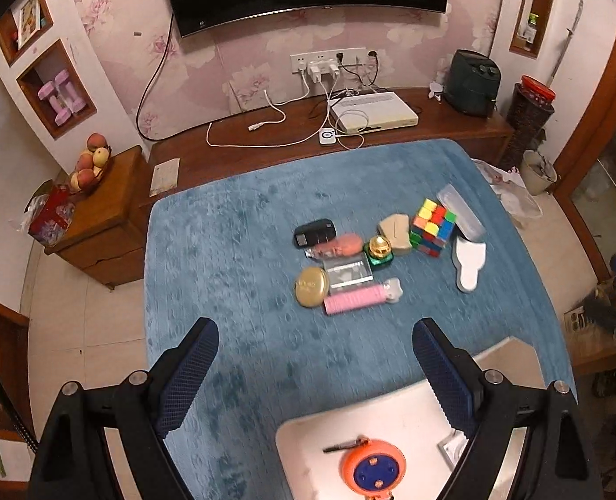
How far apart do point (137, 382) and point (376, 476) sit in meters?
0.30

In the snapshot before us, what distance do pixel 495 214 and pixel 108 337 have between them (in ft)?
5.03

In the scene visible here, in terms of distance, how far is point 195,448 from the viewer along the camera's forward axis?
0.893 ft

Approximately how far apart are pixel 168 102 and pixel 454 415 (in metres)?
1.26

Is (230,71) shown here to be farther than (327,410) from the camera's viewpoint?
Yes

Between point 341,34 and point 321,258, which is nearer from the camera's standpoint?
point 321,258

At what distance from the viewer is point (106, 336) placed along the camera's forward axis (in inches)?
39.77

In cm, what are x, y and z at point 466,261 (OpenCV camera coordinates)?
(23.4, 1.8, 34.9)

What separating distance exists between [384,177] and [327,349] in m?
0.30

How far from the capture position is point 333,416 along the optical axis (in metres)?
0.29

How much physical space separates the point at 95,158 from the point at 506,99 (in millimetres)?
2066

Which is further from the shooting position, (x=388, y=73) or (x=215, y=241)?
(x=388, y=73)

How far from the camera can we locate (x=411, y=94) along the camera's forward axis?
42.53 inches

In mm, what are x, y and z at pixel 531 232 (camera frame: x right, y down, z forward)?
(1204, -94, 1087)

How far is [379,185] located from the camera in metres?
0.45

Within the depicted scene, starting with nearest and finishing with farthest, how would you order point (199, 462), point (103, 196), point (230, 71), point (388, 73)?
point (199, 462)
point (103, 196)
point (230, 71)
point (388, 73)

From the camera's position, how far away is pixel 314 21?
76.6 centimetres

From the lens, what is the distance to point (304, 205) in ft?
1.43

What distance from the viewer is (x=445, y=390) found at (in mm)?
74

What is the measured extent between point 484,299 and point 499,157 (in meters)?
1.24

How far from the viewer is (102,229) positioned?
751 mm

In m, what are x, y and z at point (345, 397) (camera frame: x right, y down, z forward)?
(0.046, 0.185, 0.301)

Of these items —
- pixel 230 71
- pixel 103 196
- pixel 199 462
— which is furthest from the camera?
pixel 230 71
